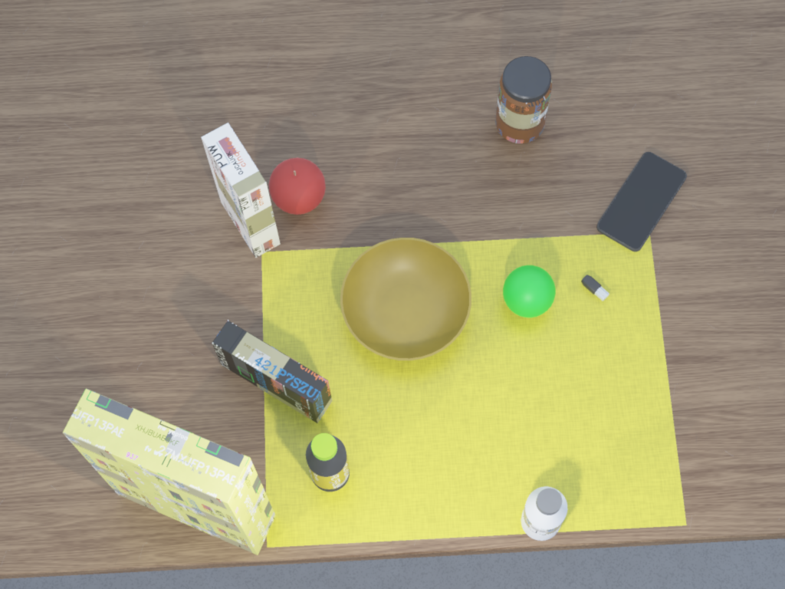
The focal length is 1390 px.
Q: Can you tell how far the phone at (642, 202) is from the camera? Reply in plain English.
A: The picture puts the phone at (642, 202) at a depth of 1.90 metres.
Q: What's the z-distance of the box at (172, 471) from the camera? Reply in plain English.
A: The box at (172, 471) lies at roughly 1.48 metres from the camera.
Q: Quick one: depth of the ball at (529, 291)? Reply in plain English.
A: The range from the camera to the ball at (529, 291) is 1.80 metres.
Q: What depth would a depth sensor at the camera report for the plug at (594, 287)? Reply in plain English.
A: The plug at (594, 287) appears at a camera distance of 1.86 metres.
